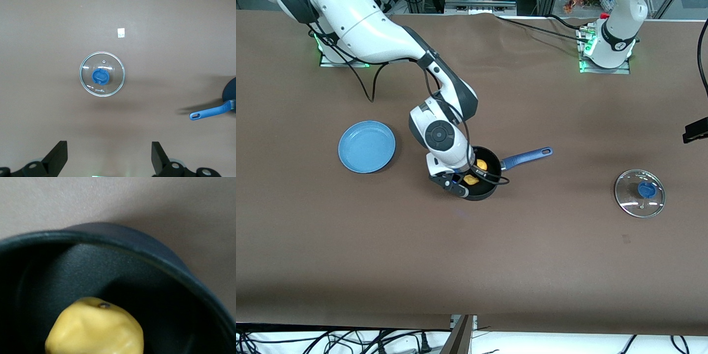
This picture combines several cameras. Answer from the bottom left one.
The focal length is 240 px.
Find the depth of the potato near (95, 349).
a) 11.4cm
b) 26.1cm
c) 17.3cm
a) 11.4cm
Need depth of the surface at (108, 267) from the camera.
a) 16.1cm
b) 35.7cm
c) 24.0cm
a) 16.1cm
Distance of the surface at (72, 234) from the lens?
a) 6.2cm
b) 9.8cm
b) 9.8cm
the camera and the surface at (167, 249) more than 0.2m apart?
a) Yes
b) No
b) No
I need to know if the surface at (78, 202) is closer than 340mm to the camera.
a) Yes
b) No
a) Yes
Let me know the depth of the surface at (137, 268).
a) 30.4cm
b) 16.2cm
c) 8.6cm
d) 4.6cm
b) 16.2cm
